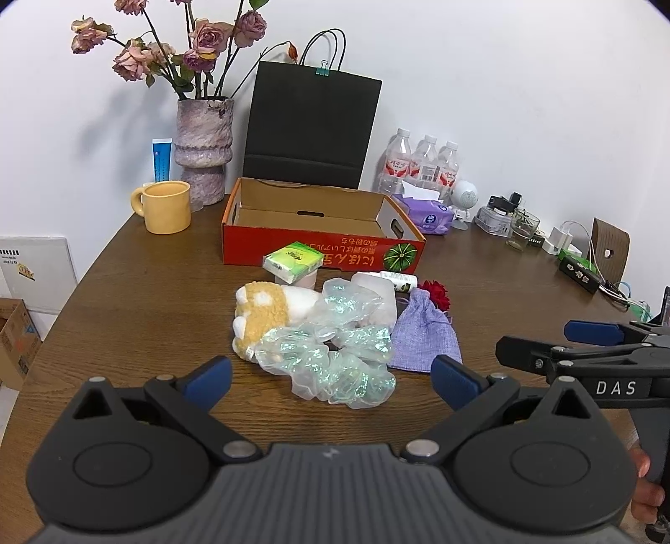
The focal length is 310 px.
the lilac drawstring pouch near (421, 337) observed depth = 40.0 cm
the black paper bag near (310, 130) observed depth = 58.8 cm
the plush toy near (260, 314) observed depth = 32.1 cm
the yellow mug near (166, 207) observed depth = 49.4 cm
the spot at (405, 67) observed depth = 62.6 cm
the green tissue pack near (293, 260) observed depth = 38.6 cm
